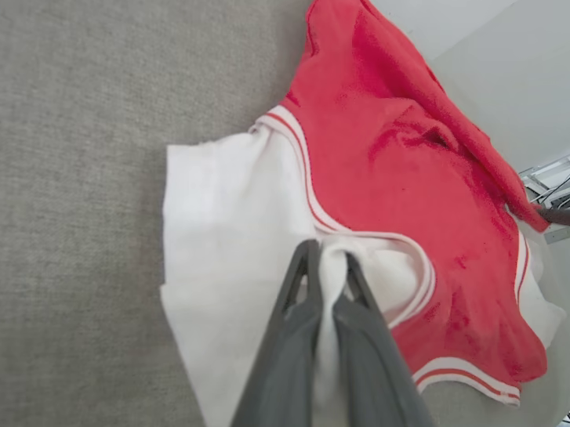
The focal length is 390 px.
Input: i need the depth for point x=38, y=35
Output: approximately 14.3 cm
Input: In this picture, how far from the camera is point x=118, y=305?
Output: approximately 13.6 cm
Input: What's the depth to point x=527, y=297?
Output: approximately 34.2 cm
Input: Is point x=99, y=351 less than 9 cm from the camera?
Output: nope
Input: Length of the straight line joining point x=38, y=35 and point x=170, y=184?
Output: approximately 7.1 cm
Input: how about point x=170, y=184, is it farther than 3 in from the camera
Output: yep
